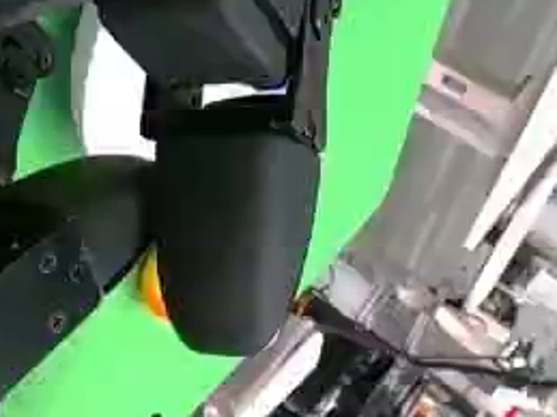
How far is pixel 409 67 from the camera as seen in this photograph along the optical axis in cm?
74.8

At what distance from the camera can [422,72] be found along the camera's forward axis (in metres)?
0.79

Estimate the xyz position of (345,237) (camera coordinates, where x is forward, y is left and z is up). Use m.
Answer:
(0.905, -0.069, -0.030)

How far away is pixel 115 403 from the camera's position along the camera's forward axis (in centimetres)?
60.2

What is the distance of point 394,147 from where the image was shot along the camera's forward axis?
0.86 m

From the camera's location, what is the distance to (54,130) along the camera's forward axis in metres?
0.36

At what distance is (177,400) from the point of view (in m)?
0.74

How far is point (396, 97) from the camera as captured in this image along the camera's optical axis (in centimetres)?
76.8

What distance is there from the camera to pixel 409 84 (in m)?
0.78

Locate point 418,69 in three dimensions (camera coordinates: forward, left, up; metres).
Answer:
(0.772, -0.125, 0.126)

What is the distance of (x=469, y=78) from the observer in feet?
5.00
